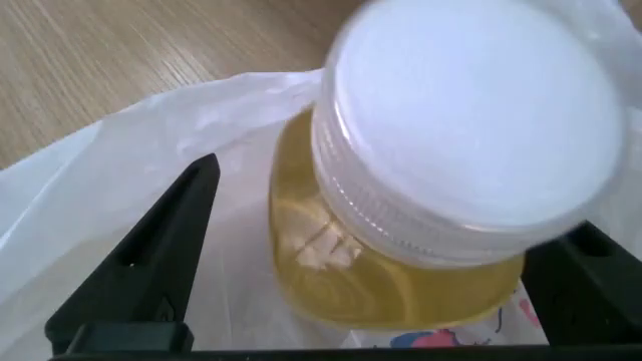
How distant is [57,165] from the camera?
22.4 cm

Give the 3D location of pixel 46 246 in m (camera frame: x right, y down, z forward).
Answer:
(-0.170, 0.041, 0.204)

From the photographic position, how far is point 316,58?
0.874 ft

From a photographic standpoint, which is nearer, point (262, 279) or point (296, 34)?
point (262, 279)

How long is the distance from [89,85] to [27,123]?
4.9cm

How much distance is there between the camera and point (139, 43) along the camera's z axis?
0.264 meters

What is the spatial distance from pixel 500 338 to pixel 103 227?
0.820 ft

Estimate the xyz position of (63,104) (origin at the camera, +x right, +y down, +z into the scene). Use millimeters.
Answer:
(-188, -56, 241)

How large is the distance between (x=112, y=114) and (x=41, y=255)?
104 mm

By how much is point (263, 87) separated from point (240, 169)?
72 mm

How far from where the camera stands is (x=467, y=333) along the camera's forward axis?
188 mm

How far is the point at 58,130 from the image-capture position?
0.764 ft

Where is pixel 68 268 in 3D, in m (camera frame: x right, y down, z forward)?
(-0.153, 0.054, 0.200)

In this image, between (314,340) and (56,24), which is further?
(56,24)

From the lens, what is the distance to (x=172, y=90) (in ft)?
0.818

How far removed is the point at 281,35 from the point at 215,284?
203mm

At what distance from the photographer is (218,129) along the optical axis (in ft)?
0.784

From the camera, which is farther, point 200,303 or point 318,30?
point 318,30

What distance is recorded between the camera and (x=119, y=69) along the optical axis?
9.99 inches

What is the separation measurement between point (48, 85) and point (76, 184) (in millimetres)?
89

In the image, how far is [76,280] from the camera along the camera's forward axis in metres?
0.197
